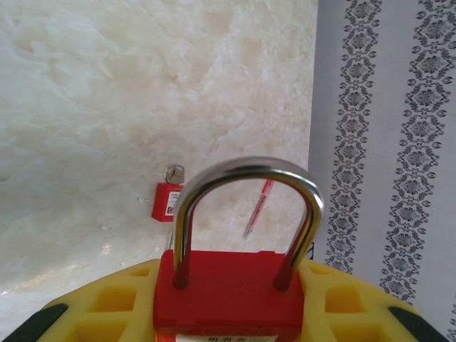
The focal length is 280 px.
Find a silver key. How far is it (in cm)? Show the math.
Position in the image: (174, 173)
Edge pixels: (174, 164), (174, 184)
Span in pixels = 184 − 164 = 20 px
Physical span ≈ 2.5 cm
Distance from the camera = focal length × physical span / span in pixels = 280 × 2.5 / 20 = 35.0 cm
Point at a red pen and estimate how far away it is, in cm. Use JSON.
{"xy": [258, 208], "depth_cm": 52.4}
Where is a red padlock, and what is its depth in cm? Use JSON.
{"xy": [228, 296], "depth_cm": 7.2}
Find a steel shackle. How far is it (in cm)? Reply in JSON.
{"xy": [246, 174], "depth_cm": 5.0}
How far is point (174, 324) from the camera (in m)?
0.061
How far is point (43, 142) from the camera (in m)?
0.251
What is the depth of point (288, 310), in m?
0.070
